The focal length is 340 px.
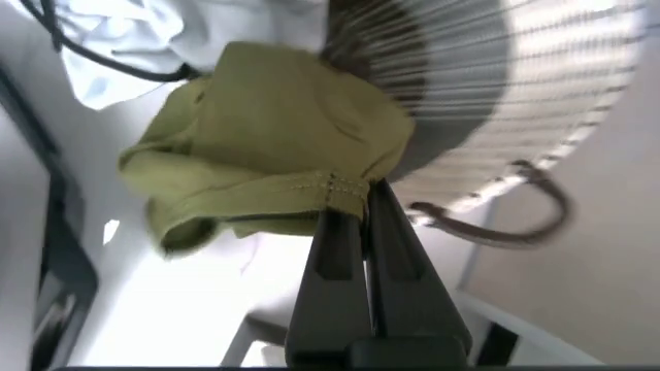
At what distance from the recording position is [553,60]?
0.452 m

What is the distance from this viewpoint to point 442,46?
573mm

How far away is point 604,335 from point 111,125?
102.4cm

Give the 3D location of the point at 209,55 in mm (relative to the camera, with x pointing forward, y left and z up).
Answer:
(205, 72, 82)

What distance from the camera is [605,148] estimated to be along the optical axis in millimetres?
792

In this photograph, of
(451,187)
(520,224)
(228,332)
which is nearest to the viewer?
(451,187)

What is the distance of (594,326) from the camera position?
69.8 centimetres

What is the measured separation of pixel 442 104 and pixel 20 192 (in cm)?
58.3

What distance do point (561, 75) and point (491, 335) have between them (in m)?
0.852

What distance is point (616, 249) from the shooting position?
71.2 cm

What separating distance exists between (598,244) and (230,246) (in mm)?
804

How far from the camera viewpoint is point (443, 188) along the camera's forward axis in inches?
13.17

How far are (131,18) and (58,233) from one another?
0.297 meters

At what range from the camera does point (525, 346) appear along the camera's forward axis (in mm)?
930

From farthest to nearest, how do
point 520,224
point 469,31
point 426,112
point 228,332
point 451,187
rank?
1. point 520,224
2. point 228,332
3. point 426,112
4. point 469,31
5. point 451,187

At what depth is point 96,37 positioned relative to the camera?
7.38 inches

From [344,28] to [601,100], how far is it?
43.8 centimetres

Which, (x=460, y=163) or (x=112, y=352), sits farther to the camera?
(x=112, y=352)

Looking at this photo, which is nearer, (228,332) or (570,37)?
(570,37)

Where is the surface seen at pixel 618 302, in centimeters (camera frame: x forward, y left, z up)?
(68.1, -59.9, -23.6)

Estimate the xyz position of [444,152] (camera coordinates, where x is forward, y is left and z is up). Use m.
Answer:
(0.459, -0.161, 0.049)

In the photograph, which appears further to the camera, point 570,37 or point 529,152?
point 570,37

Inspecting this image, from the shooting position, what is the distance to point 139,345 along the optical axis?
630mm
